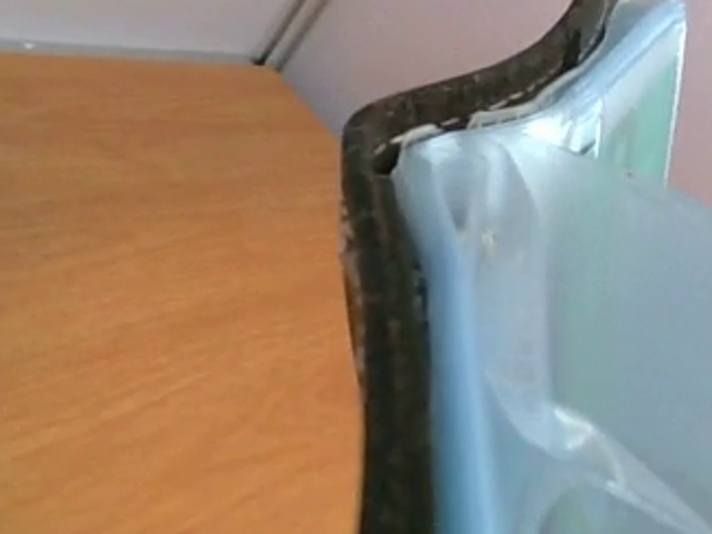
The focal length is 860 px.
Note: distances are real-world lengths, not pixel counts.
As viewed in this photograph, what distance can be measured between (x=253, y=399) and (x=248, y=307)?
0.09m

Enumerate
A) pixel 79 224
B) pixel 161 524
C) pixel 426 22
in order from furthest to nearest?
pixel 426 22, pixel 79 224, pixel 161 524

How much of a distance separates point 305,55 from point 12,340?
55.7cm

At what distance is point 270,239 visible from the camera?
0.72 meters

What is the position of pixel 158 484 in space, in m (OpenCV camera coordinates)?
(-0.110, 0.123, 0.484)

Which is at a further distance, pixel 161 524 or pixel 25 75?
pixel 25 75

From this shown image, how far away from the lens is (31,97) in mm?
675

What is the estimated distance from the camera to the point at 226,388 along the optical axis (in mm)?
569

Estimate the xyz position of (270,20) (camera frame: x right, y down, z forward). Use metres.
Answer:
(-0.089, -0.261, 0.944)

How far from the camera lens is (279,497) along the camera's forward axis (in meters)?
0.53

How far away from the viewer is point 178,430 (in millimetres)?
520

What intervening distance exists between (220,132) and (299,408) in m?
0.31

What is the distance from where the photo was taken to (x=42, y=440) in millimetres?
464

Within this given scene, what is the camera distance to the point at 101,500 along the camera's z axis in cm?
45.7

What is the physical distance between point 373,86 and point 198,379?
1.521ft

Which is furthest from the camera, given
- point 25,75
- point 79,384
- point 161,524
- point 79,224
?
point 25,75

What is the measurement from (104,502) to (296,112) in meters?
0.55

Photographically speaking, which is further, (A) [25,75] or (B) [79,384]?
(A) [25,75]

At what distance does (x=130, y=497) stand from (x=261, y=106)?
0.50 m

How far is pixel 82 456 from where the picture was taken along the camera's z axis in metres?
0.47

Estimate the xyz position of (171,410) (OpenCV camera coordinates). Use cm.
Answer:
(-11.1, 8.8, 53.0)

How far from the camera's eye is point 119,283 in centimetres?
58.2

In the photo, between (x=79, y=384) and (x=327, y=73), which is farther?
(x=327, y=73)
